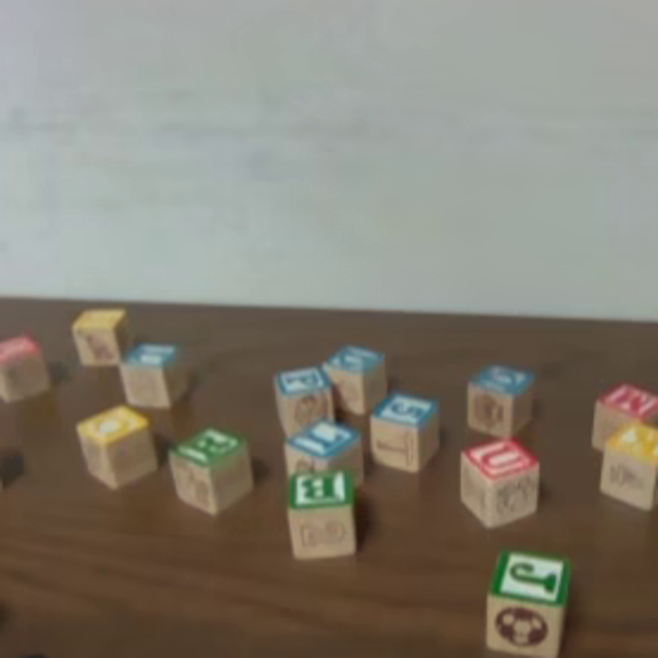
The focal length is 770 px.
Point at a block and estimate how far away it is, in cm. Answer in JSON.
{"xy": [528, 592], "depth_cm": 30.8}
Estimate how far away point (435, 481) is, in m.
0.427
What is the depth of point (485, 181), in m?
0.572
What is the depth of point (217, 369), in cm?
54.5
